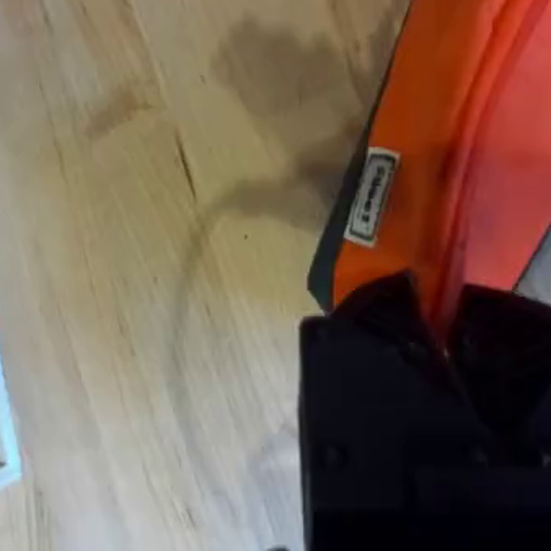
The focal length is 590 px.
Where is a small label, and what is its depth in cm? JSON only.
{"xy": [382, 160], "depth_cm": 22.4}
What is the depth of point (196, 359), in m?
0.297
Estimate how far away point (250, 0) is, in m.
0.285
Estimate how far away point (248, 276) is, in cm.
28.9
